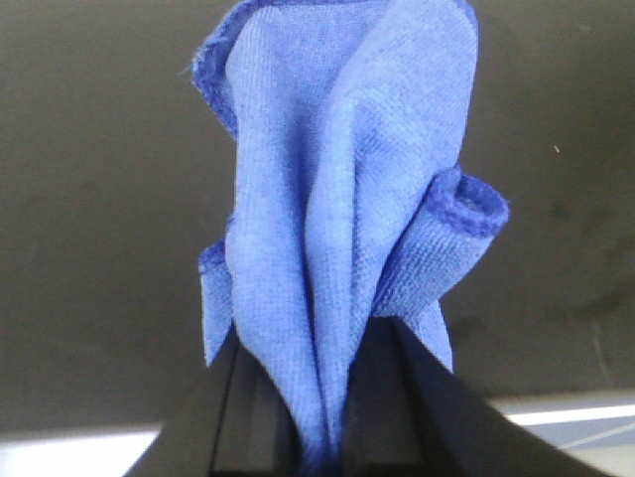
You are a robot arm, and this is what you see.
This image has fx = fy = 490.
[request] Compare the depth of the point at (244, 126) and the point at (188, 344); which is closer to the camera?
[reply] the point at (244, 126)
[request] The point at (374, 179) — depth?
[reply] 0.108 m
[request] Report the depth value at the point at (357, 30).
[reply] 0.129 m
[request] Less than 0.25 m between the lens and the point at (145, 124)?
[reply] no
[request] Depth estimate for the point at (468, 274), please.
[reply] 0.370 m
